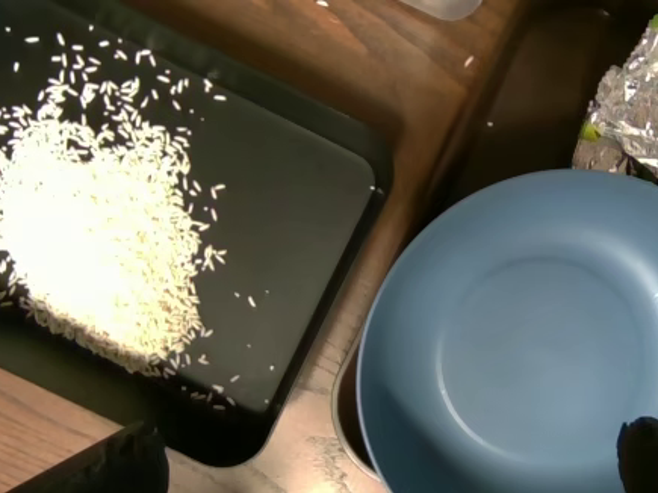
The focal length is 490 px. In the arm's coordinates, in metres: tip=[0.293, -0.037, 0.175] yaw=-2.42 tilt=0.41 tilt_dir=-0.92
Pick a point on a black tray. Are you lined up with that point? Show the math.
Black tray: at (300, 161)
Where the gripper would land: (380, 329)
Offset right in the image ≈ -0.045 m
Offset up in the image ≈ 0.088 m
Image right, in the arm's axes = (cos(yaw), sin(yaw)) = (cos(-2.42), sin(-2.42)) = (-0.751, -0.661)
Image up, in the arm's axes = (-sin(yaw), cos(yaw)) = (0.661, -0.751)
Move = offset right × image right + offset up × image up = -0.045 × (-0.751, -0.661) + 0.088 × (0.661, -0.751) = (0.092, -0.036) m
Goal = tip + move = (0.293, -0.037) + (0.092, -0.036) = (0.385, -0.073) m
Distance to move = √(0.092² + (-0.036)²) = 0.099 m
Lined up (within 0.02 m)? 0.099 ≥ 0.02, so no
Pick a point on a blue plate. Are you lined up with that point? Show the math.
Blue plate: at (569, 318)
Where the gripper would land: (380, 329)
Offset right in the image ≈ 0.106 m
Offset up in the image ≈ 0.001 m
Image right, in the arm's axes = (cos(yaw), sin(yaw)) = (cos(-2.42), sin(-2.42)) = (-0.751, -0.661)
Image up, in the arm's axes = (-sin(yaw), cos(yaw)) = (0.661, -0.751)
Move = offset right × image right + offset up × image up = 0.106 × (-0.751, -0.661) + 0.001 × (0.661, -0.751) = (-0.079, -0.071) m
Goal = tip + move = (0.293, -0.037) + (-0.079, -0.071) = (0.214, -0.108) m
Distance to move = √((-0.079)² + (-0.071)²) = 0.106 m
Lined up (within 0.02 m)? 0.106 ≥ 0.02, so no
